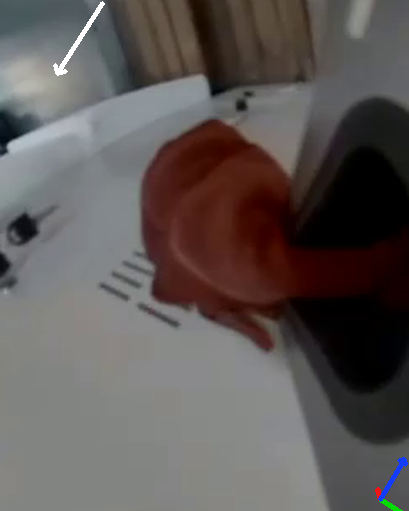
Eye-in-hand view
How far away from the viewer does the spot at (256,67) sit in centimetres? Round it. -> 78
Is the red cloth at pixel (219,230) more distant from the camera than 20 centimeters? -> no
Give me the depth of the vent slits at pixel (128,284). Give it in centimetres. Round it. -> 14
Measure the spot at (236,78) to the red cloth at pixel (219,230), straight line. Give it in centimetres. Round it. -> 97
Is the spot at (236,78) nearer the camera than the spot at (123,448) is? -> no
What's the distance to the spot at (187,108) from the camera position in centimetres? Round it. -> 67
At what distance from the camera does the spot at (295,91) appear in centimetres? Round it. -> 61
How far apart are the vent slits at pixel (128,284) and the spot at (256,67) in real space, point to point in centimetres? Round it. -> 94
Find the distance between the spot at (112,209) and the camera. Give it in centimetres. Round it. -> 23
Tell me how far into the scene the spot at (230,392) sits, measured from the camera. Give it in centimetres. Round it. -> 9
